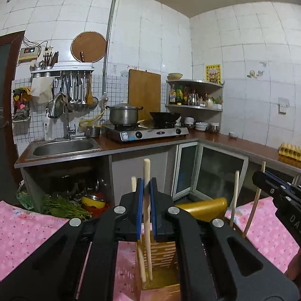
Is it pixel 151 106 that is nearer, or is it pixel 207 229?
pixel 207 229

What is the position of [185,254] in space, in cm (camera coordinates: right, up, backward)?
(1.5, -4.4, -4.7)

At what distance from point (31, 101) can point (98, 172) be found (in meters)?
0.920

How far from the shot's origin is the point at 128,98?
1440mm

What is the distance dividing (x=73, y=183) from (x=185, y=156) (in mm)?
1037

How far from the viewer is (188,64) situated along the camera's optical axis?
1.807 meters

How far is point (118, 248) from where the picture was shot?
24.3cm

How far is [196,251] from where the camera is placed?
4.8 centimetres

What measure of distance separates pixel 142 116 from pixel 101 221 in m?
1.575

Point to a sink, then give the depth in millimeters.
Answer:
(65, 147), 895 millimeters

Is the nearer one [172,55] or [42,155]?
[42,155]

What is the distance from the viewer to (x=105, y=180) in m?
1.027

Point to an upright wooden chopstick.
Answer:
(148, 243)

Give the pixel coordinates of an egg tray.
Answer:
[290,152]

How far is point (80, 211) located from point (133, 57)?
157.8 cm

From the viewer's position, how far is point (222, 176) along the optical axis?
1.225m

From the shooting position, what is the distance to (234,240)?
0.052 m

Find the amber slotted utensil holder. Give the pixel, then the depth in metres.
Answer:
(162, 252), 0.174 metres

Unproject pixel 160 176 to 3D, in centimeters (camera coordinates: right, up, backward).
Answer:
(9.3, -23.7, -130.0)

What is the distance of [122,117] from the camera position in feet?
3.589

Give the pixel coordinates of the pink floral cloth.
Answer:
(7,238)

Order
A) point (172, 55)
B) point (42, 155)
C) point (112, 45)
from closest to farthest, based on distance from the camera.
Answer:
point (42, 155), point (112, 45), point (172, 55)

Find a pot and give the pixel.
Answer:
(124, 114)
